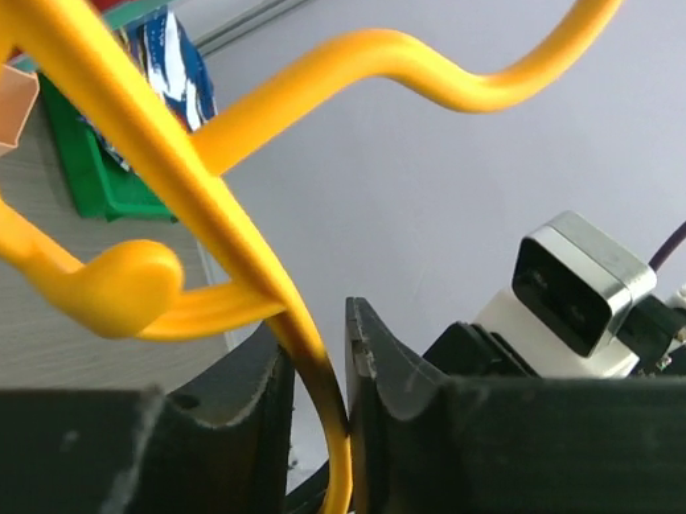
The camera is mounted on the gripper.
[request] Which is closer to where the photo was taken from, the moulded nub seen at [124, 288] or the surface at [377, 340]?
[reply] moulded nub seen at [124, 288]
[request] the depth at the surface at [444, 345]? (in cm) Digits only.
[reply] 20.6
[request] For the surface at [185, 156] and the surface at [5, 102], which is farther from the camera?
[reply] surface at [5, 102]
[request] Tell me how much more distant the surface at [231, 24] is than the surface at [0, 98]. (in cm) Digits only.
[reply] 43.8
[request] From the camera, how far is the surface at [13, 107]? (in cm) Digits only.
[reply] 54.0
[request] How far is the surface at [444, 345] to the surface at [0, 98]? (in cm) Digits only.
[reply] 56.0
